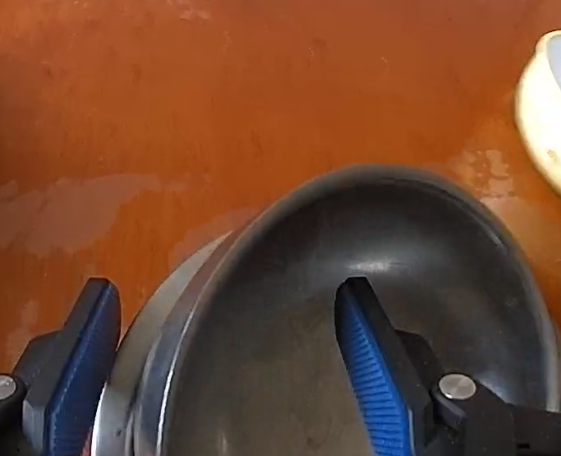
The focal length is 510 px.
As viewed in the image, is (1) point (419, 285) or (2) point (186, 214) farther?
(2) point (186, 214)

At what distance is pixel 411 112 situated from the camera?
245mm

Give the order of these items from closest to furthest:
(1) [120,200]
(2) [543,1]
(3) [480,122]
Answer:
(1) [120,200] < (3) [480,122] < (2) [543,1]

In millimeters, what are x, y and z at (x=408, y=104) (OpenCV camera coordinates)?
(67, -61, 248)

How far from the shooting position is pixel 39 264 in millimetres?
161

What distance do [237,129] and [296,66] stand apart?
54 mm

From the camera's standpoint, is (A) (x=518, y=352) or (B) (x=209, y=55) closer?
(A) (x=518, y=352)

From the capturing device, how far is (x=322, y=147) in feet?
0.719

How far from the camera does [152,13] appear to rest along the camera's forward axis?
0.234m

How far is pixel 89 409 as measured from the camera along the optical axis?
8.8 centimetres

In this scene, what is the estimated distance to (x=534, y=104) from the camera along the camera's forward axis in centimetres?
24.2

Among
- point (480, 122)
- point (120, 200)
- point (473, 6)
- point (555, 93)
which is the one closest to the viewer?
point (120, 200)

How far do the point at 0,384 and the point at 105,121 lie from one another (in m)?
0.143

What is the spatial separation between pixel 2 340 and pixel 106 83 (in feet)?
0.391

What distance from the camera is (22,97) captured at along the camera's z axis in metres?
0.190

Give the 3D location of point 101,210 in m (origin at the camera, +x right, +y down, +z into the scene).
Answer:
(-0.066, -0.005, 0.177)

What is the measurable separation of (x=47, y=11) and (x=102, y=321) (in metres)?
0.189

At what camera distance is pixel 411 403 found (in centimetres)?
7.9

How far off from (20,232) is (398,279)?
13.0cm

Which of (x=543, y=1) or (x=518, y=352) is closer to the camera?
(x=518, y=352)

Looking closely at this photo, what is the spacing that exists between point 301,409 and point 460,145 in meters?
0.165

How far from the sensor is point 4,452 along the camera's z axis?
63 millimetres

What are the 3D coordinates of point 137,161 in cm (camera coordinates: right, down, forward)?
(-5.6, -2.6, 19.1)
